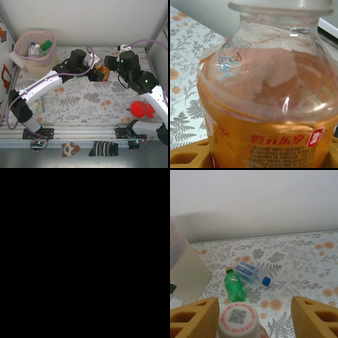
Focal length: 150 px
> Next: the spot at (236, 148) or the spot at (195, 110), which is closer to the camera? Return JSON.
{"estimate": "spot at (236, 148)"}
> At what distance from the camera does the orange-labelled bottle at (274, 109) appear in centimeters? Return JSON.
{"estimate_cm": 5.3}
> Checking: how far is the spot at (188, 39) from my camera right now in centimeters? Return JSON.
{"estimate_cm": 53.6}
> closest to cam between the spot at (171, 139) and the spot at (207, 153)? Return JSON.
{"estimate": "spot at (207, 153)"}
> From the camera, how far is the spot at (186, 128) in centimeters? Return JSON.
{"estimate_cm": 36.8}
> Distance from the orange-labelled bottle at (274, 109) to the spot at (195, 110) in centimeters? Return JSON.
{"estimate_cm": 38.5}
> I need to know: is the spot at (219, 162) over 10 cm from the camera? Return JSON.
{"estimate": false}
